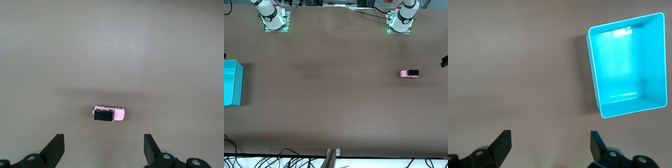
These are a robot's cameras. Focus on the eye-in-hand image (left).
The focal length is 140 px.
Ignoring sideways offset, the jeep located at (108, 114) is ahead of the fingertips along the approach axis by 37 cm.
